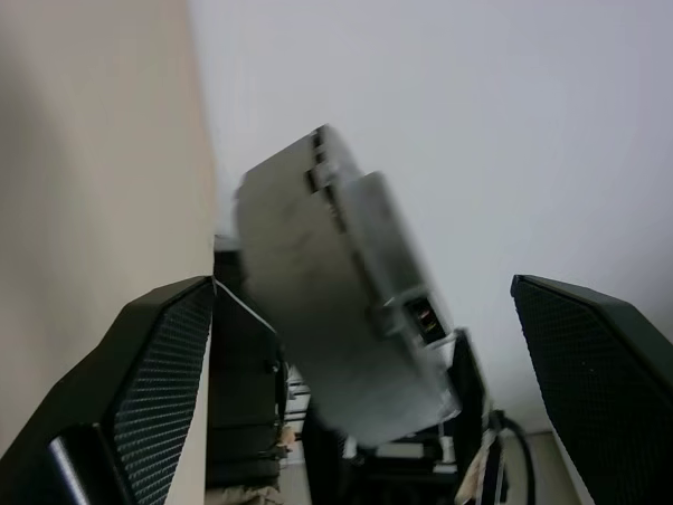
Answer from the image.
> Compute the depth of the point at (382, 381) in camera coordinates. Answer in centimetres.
9.6
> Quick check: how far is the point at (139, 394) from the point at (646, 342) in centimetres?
7.6
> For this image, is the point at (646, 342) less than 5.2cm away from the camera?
no
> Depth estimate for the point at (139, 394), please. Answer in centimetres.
6.3
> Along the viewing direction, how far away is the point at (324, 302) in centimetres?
8.7
